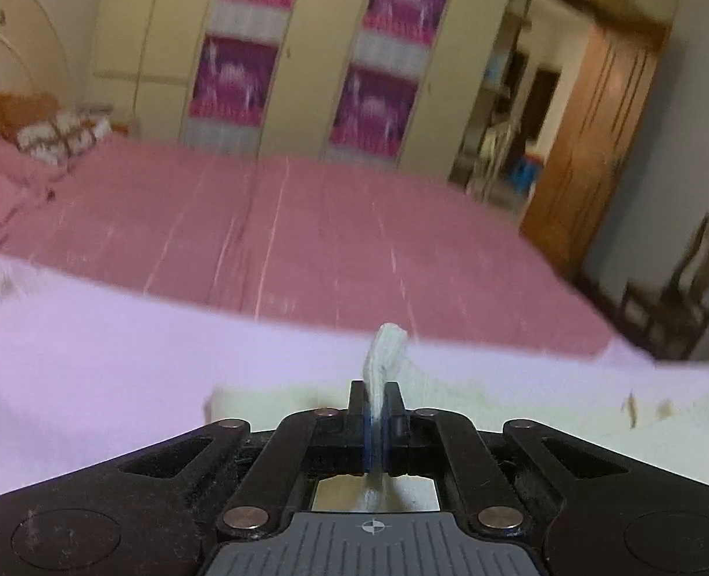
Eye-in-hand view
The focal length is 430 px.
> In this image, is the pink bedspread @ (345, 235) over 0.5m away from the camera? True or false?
True.
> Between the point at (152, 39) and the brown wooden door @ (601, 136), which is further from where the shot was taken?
brown wooden door @ (601, 136)
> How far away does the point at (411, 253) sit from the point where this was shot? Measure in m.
1.09
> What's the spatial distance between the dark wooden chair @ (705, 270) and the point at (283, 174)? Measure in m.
2.26
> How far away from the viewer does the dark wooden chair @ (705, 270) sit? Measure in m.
1.85
